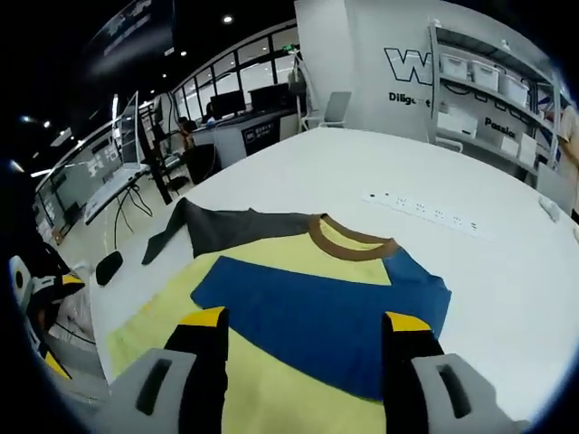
What depth does the camera see the point at x=436, y=307 at? Roughly is fine. Write numbers in words. Answer: sixteen centimetres
Depth estimate for the point at x=204, y=127, please. Roughly is fine. Write numbers in words. Answer: two hundred seven centimetres
Could you estimate how far the point at x=154, y=221 is from the camera? Roughly is fine. Write numbers in words. Answer: thirty-nine centimetres
Work out how far the point at x=204, y=127 is from the point at x=436, y=307. Roughly is fine. Write numbers in words. Answer: two hundred seventy-eight centimetres
Of the two, the point at x=252, y=242 and the point at x=259, y=110, which one is farther back? Answer: the point at x=259, y=110
